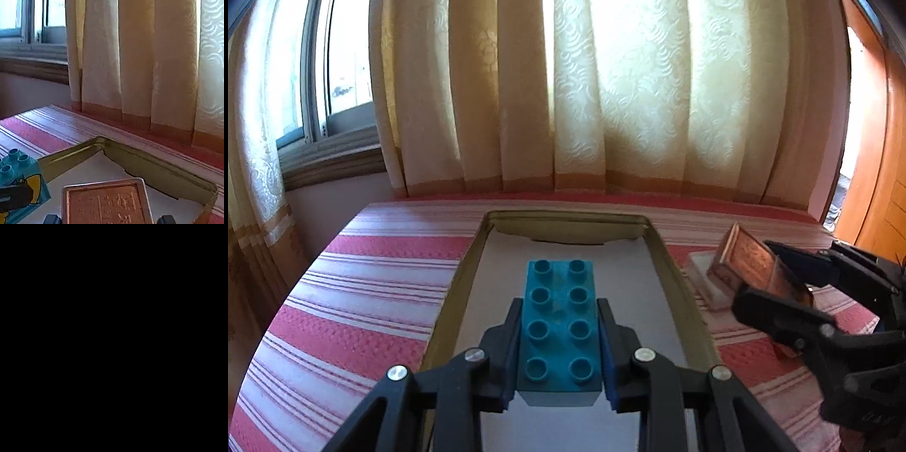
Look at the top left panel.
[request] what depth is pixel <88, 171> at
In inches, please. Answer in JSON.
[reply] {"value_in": 14.0}
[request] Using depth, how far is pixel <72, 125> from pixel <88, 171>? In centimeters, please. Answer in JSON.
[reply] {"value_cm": 21.4}
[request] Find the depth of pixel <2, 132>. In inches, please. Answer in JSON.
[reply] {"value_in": 20.0}
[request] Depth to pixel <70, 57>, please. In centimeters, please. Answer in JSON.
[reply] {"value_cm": 61.3}
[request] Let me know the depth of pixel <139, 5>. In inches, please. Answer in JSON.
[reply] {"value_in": 18.0}
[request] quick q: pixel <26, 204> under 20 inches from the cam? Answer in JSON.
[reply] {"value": true}
